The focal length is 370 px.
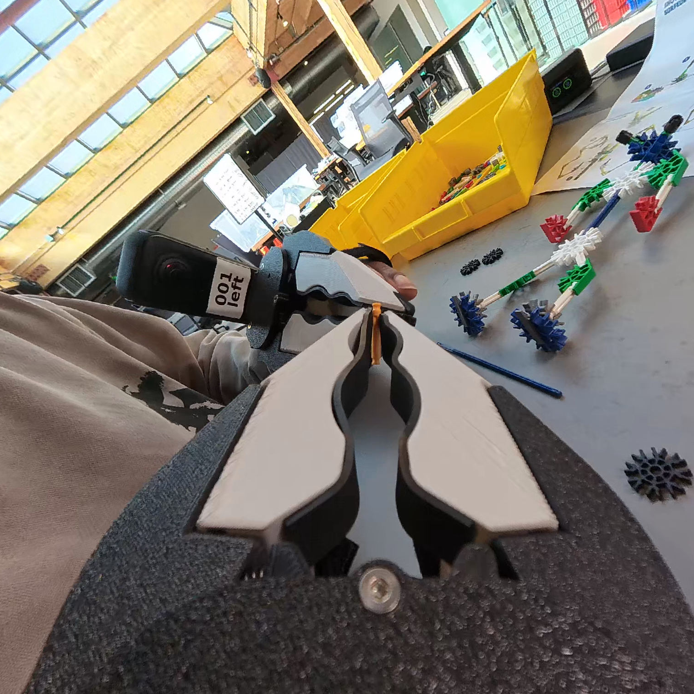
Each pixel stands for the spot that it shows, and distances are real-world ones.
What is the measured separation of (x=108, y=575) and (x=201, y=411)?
310mm

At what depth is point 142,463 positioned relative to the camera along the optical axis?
0.252 m

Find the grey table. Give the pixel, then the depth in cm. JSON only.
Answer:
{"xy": [653, 342], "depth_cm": 18.8}

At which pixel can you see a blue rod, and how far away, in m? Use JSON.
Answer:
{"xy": [501, 370], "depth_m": 0.249}

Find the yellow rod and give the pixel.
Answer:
[375,337]

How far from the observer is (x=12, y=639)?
156mm

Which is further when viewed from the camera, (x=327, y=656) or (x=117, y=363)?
(x=117, y=363)

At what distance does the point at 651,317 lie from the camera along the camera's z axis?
199mm

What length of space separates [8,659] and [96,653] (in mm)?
160

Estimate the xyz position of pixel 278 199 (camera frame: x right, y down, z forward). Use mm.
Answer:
(-498, -1122, 2908)

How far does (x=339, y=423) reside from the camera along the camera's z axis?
85mm

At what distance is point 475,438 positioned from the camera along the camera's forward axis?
7.8cm

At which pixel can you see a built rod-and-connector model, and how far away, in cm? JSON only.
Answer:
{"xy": [596, 228], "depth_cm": 26.7}

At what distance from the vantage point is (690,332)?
176 millimetres

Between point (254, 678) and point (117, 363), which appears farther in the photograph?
point (117, 363)

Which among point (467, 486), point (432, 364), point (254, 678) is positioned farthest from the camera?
point (432, 364)

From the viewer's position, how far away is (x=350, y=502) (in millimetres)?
75

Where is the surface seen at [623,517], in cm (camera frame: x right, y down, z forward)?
(4.9, 3.0, 6.1)

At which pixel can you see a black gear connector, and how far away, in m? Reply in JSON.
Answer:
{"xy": [658, 473], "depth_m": 0.144}

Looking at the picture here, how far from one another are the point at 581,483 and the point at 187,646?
69 millimetres

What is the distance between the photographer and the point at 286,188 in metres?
2.923

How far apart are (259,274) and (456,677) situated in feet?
0.877
